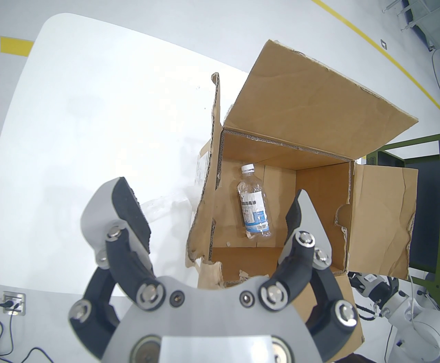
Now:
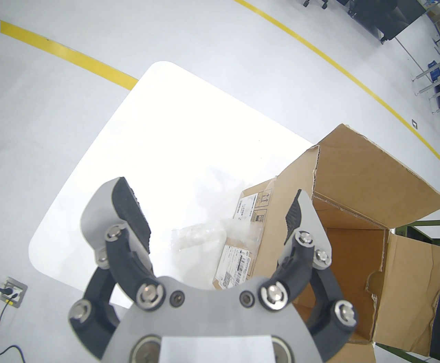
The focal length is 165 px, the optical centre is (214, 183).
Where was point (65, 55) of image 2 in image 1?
out of view
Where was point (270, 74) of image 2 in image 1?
[225, 4]
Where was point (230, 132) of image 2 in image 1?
[170, 84]
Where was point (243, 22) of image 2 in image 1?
out of view
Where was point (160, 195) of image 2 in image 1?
[105, 178]
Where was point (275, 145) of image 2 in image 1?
[228, 89]
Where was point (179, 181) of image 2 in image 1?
[122, 157]
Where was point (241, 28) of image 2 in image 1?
out of view
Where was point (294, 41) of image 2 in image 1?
out of view
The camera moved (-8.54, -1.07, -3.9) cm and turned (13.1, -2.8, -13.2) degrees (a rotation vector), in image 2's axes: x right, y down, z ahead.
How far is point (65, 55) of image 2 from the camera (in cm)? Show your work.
In image 1: out of view, so can't triangulate
Estimated depth ≈ 96.0 cm
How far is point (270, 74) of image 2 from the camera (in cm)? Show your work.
In image 1: (225, 4)
Lens distortion: too large to triangulate
Estimated depth ≈ 140.5 cm
